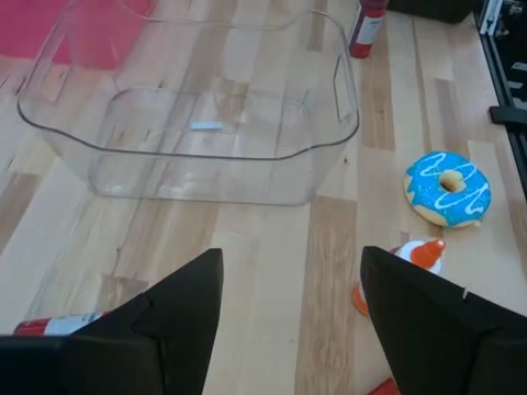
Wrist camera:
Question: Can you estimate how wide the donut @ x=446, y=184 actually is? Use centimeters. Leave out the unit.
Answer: 8.0

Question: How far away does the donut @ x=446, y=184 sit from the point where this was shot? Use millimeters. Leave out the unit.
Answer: 361

